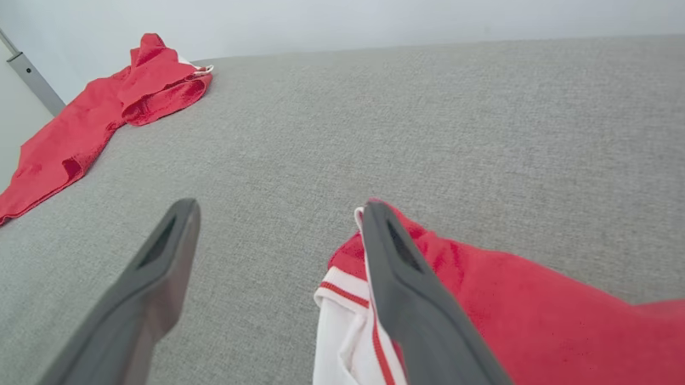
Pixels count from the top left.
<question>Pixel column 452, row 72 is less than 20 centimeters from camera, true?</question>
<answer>No</answer>
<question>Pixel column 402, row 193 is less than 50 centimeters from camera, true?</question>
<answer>Yes</answer>
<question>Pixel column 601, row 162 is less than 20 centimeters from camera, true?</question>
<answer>No</answer>
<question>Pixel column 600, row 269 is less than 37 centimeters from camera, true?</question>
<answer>Yes</answer>
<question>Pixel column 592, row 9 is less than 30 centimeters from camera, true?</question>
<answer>No</answer>
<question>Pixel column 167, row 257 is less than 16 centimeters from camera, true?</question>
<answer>Yes</answer>
